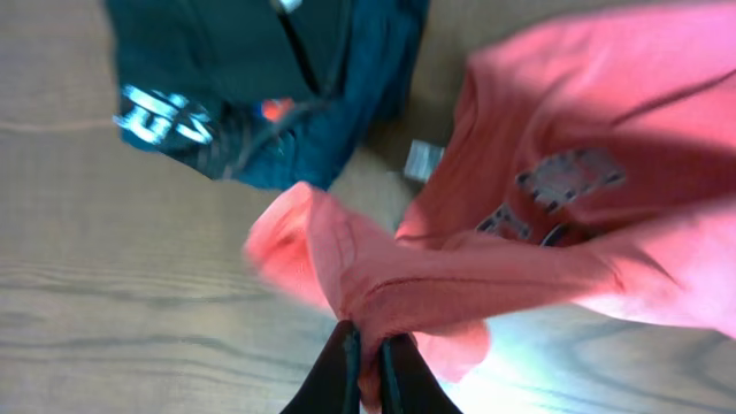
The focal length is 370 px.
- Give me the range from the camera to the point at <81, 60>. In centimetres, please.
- The point at <81, 60> sits about 44 cm away.
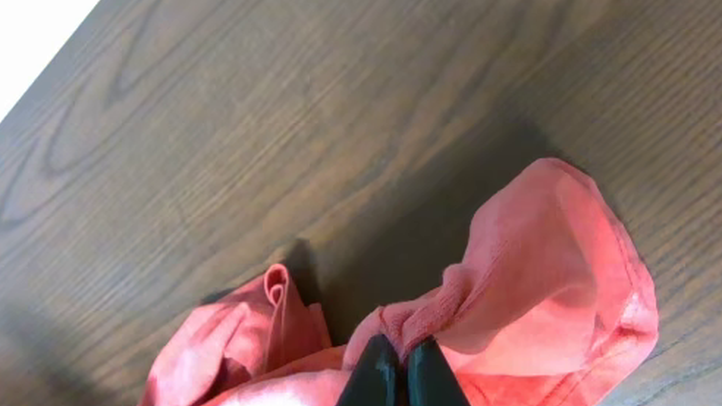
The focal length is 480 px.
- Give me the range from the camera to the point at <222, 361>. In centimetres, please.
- The point at <222, 361> sits about 32 cm away.
